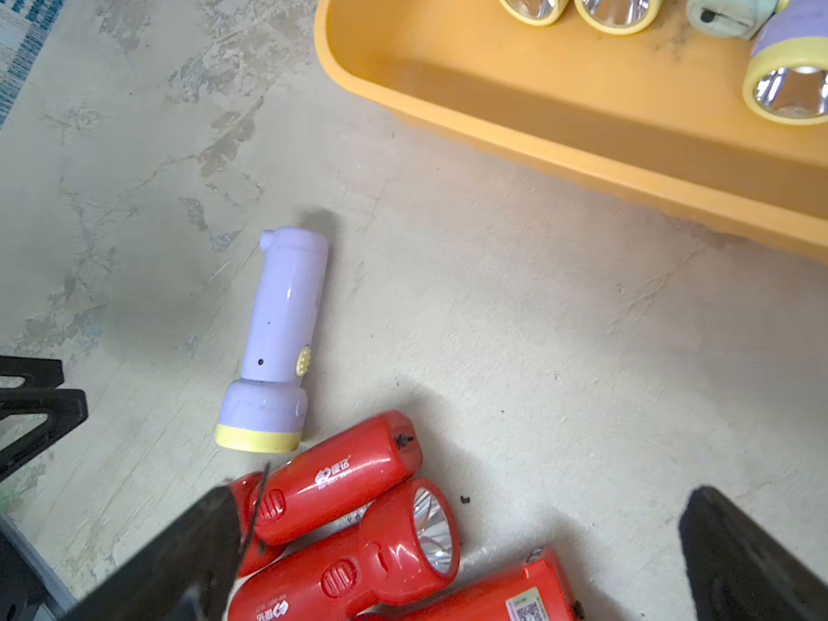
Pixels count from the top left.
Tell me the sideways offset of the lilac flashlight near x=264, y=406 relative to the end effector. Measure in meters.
Left: 0.111 m.
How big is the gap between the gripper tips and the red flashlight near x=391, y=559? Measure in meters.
0.139 m.
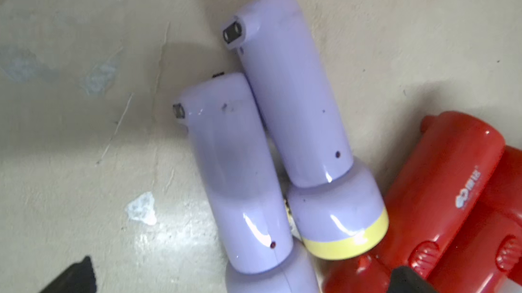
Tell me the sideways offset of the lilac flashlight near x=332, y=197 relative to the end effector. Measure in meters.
Right: 0.040 m.
